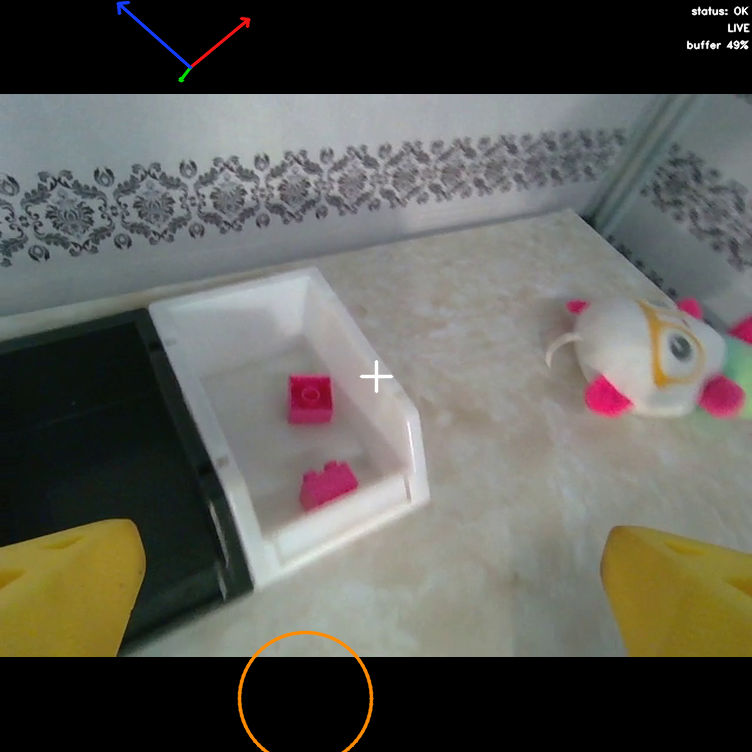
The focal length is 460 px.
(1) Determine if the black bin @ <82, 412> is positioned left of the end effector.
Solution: yes
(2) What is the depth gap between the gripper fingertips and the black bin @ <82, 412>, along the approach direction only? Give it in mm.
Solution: 209 millimeters
